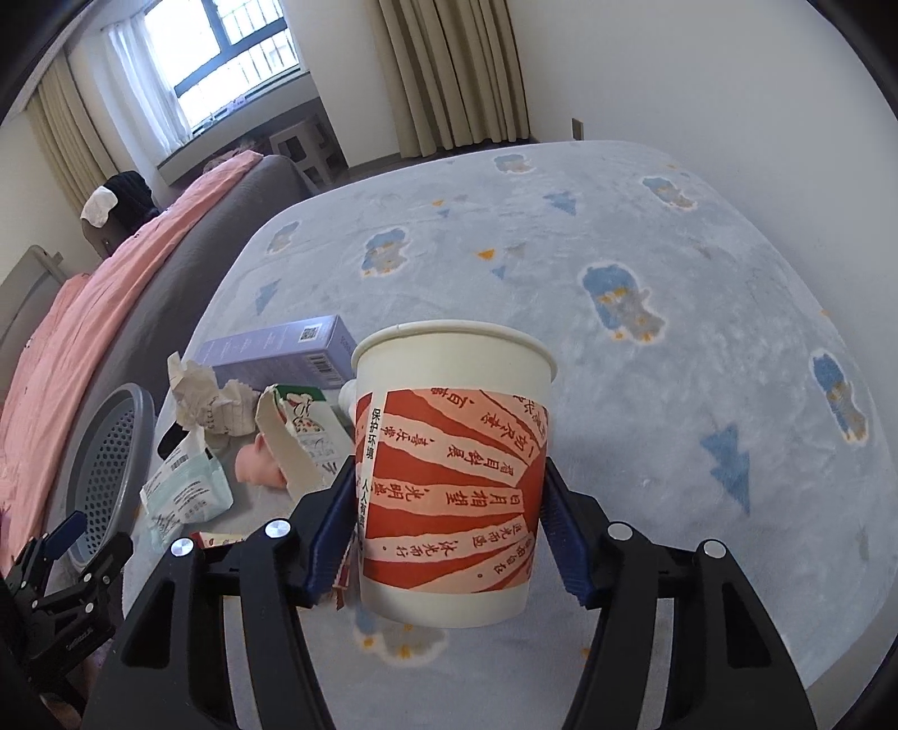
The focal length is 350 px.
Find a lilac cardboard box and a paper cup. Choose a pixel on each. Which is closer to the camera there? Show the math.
Lilac cardboard box: at (310, 353), depth ~ 20.9 cm
Paper cup: at (453, 396), depth ~ 8.7 cm
Compare the depths: 8.7 < 20.9
Closer to the camera: paper cup
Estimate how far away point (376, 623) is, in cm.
14.4
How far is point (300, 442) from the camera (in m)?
0.15
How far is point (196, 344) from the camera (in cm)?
33.0
